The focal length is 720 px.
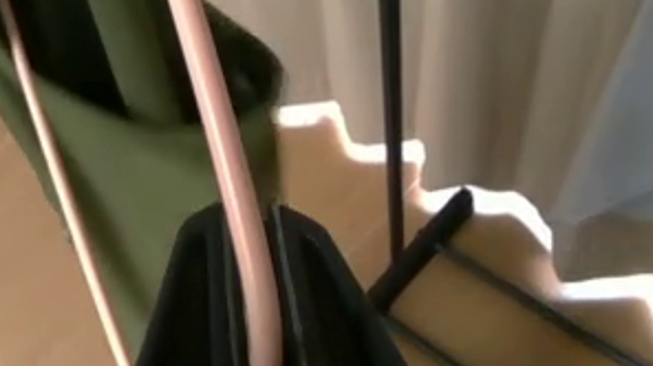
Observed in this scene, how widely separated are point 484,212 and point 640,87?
0.532 m

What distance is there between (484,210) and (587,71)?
38.9cm

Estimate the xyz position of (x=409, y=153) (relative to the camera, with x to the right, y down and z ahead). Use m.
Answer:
(0.135, -0.047, 1.277)

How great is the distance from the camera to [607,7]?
0.816 metres

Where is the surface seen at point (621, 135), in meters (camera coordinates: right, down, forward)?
(0.293, -0.045, 0.796)

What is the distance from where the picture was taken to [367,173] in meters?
1.319

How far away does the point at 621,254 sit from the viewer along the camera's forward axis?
1.093 meters

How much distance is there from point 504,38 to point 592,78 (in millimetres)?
115

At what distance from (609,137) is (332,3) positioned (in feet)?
1.530

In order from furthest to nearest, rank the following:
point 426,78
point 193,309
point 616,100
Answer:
point 426,78, point 616,100, point 193,309

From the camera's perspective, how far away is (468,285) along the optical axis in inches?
46.73

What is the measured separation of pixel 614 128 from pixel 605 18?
0.394 ft

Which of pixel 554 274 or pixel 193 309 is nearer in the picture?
pixel 193 309

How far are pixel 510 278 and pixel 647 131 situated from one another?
17.75 inches

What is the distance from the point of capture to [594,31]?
85.1 cm

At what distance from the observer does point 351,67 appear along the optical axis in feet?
3.923

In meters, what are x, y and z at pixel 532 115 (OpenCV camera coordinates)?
(0.277, -0.089, 1.065)

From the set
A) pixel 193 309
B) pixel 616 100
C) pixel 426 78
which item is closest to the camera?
pixel 193 309

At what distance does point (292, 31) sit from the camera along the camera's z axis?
1172 mm

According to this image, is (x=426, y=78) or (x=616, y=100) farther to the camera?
(x=426, y=78)

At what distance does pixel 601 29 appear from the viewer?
842 mm

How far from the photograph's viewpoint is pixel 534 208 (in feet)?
3.968
